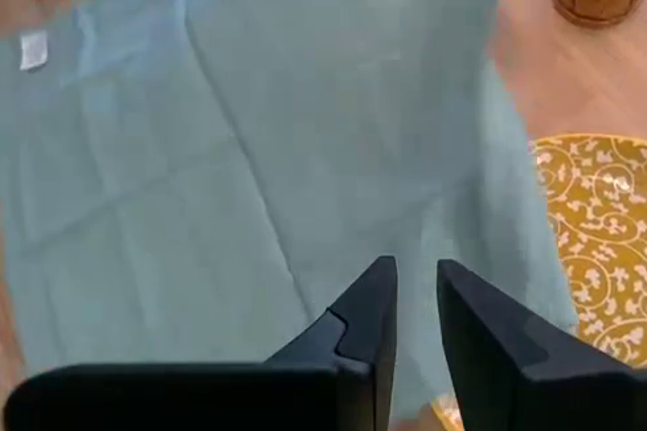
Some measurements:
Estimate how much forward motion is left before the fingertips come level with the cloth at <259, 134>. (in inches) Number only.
9.4
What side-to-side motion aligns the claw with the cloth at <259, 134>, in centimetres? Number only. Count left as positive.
+10.5
